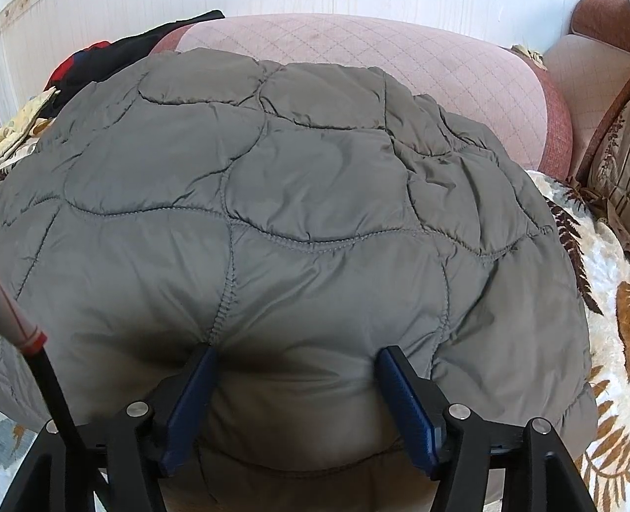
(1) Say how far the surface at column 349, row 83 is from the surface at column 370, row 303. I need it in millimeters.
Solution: Roughly 176 millimeters
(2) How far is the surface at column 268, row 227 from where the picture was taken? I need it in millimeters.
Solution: Roughly 124 millimeters
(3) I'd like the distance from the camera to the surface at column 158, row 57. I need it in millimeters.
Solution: Roughly 192 millimeters
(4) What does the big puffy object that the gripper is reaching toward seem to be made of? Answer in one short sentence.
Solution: It seems to be made of smooth, padded synthetic fabric.
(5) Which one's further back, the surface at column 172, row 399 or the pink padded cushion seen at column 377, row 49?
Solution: The pink padded cushion seen at column 377, row 49
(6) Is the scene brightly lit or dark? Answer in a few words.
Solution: Brightly lit
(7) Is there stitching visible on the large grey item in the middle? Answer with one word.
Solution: Yes
